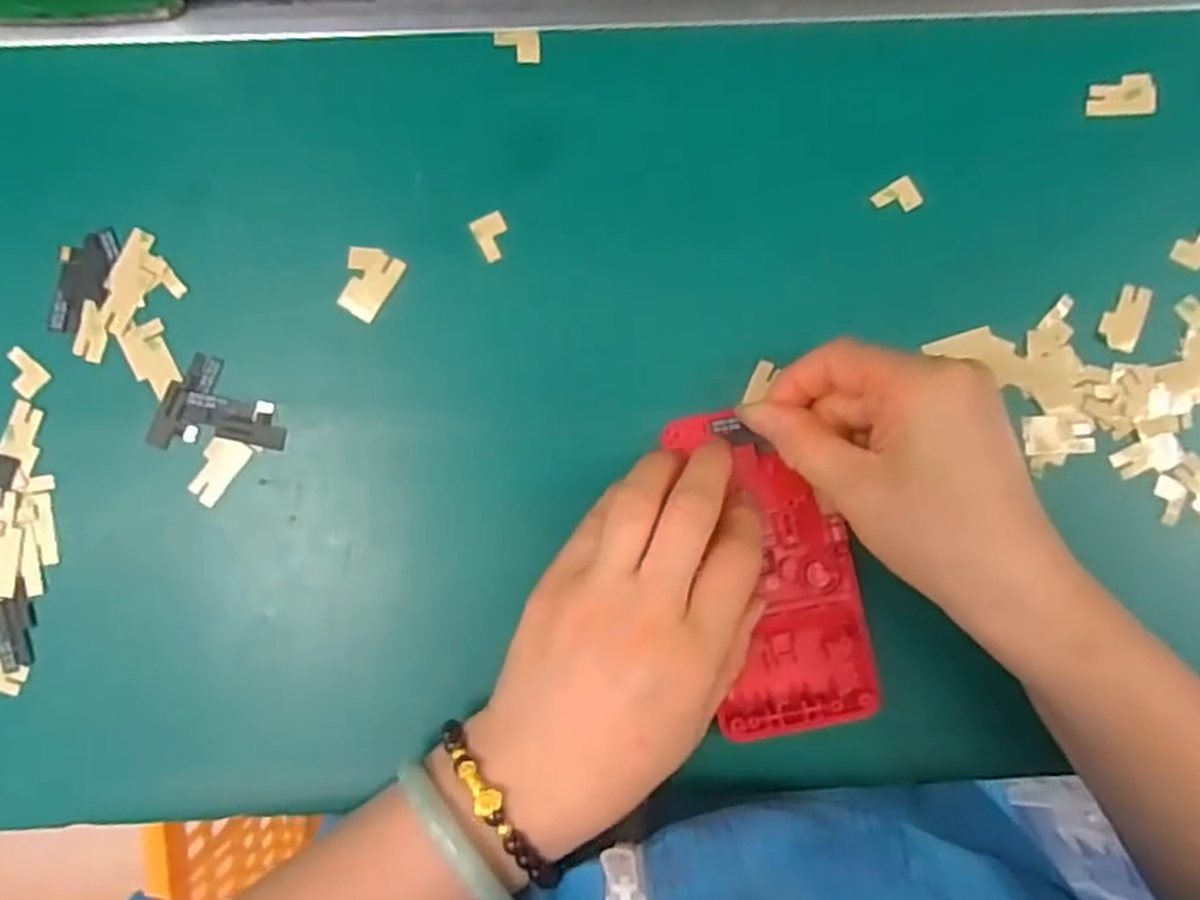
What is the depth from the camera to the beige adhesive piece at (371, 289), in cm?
32.2
